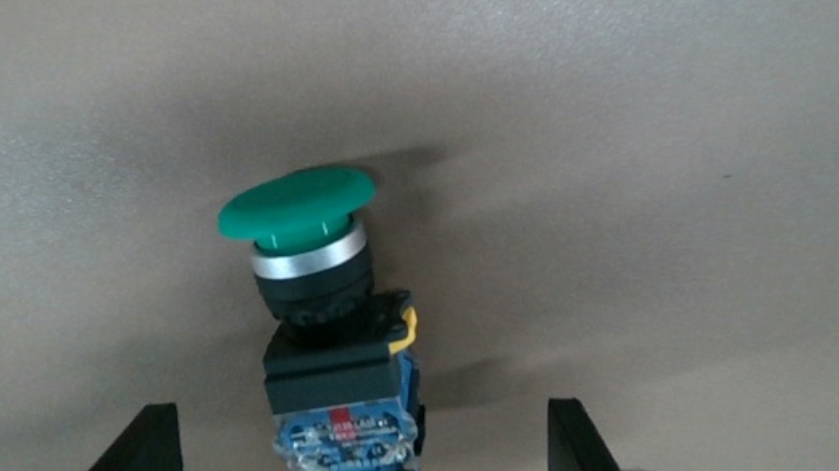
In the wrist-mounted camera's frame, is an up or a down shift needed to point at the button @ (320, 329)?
Up.

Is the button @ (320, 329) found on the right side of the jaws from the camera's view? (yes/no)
No.

